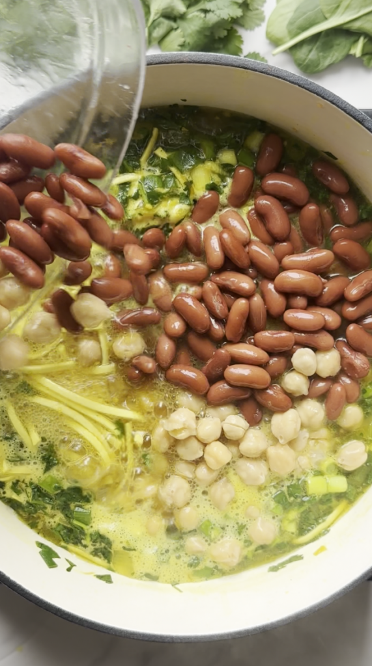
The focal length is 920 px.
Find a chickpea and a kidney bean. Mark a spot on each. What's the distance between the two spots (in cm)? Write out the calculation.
Chickpea: at (90, 311), depth ≈ 29.5 cm
Kidney bean: at (309, 260), depth ≈ 29.9 cm
Difference in the image plane ≈ 7.3 cm
Depth difference = 29.9 - 29.5 = 0.4 cm
Total distance = √(difference in the image plane² + depth difference²) = √(7.3² + 0.4²) = 7.3 cm
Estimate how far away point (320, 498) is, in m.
0.310
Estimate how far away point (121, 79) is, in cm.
26.5
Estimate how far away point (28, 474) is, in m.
0.307
